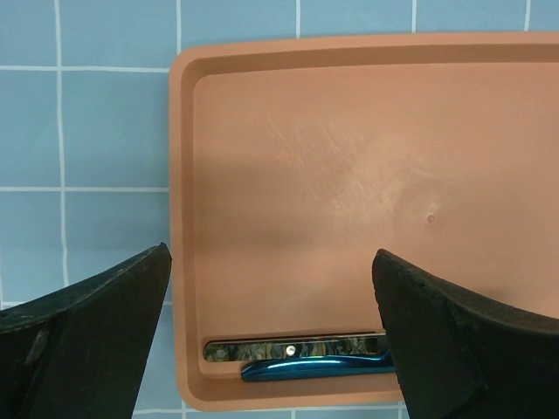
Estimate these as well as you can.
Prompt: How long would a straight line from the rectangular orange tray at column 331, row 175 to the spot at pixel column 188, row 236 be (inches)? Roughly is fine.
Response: The distance is about 4 in.

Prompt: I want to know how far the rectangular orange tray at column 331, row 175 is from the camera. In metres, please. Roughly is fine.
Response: Approximately 0.23 m.

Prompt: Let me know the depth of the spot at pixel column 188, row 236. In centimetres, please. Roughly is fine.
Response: Roughly 22 cm from the viewpoint.

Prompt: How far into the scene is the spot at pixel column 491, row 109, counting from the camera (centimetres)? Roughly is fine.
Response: It's roughly 23 cm from the lens.

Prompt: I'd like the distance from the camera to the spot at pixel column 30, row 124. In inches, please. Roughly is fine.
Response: Roughly 9 in.

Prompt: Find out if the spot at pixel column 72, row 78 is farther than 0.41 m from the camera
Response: No

